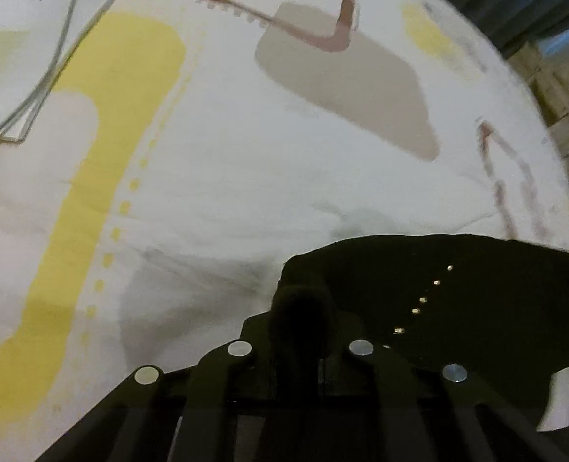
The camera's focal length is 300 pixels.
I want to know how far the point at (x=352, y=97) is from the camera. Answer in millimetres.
About 220 millimetres
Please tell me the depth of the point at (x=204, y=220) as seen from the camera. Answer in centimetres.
About 13.2 centimetres
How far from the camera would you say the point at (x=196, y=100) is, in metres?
About 0.151 metres
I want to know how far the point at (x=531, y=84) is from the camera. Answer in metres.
About 1.808 metres
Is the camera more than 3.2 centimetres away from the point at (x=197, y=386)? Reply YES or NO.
YES
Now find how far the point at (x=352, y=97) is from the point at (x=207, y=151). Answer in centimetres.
About 13.6 centimetres
